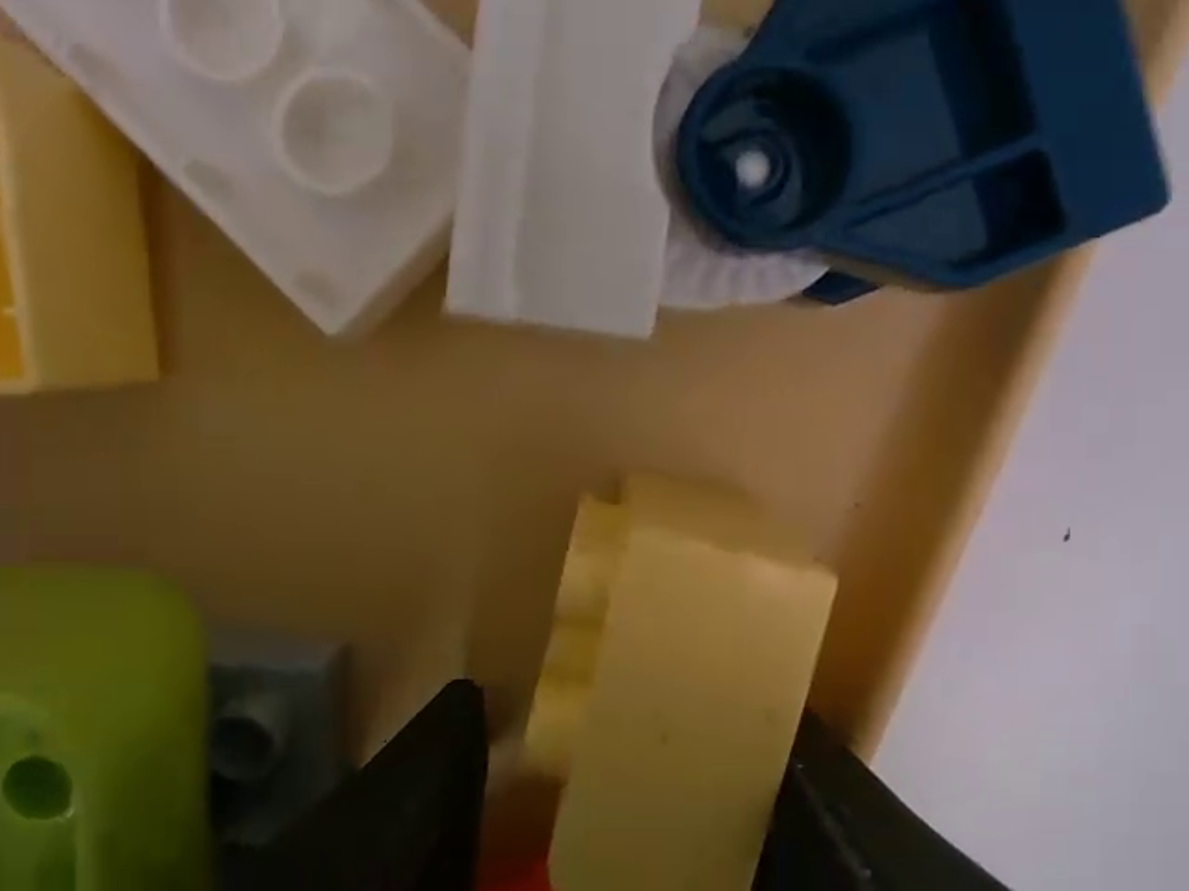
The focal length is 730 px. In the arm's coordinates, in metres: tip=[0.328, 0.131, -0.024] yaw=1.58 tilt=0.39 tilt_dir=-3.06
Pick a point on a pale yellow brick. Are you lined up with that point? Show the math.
Pale yellow brick: at (688, 706)
Going straight down, the gripper lands at: (614, 715)
Offset right in the image ≈ 0.008 m
Offset up in the image ≈ 0.013 m
Image right, in the arm's axes = (cos(yaw), sin(yaw)) = (cos(1.58), sin(1.58)) = (-0.009, 1.000)
Image up, in the arm's axes = (-sin(yaw), cos(yaw)) = (-1.000, -0.009)
Move = offset right × image right + offset up × image up = 0.008 × (-0.009, 1.000) + 0.013 × (-1.000, -0.009) = (-0.013, 0.008) m
New position = tip + move = (0.328, 0.131) + (-0.013, 0.008) = (0.315, 0.139) m
Length of the move = √((-0.013)² + 0.008²) = 0.015 m
Lined up (within 0.02 m)? 0.015 < 0.02, so yes
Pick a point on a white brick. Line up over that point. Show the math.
White brick: at (337, 130)
Going straight down, the gripper lands at: (614, 715)
Offset right in the image ≈ -0.028 m
Offset up in the image ≈ 0.069 m
Image right, in the arm's axes = (cos(yaw), sin(yaw)) = (cos(1.58), sin(1.58)) = (-0.009, 1.000)
Image up, in the arm's axes = (-sin(yaw), cos(yaw)) = (-1.000, -0.009)
Move = offset right × image right + offset up × image up = -0.028 × (-0.009, 1.000) + 0.069 × (-1.000, -0.009) = (-0.069, -0.029) m
New position = tip + move = (0.328, 0.131) + (-0.069, -0.029) = (0.259, 0.102) m
Length of the move = √((-0.069)² + (-0.029)²) = 0.075 m
Lined up before the move (within 0.02 m)? 0.075 ≥ 0.02, so no
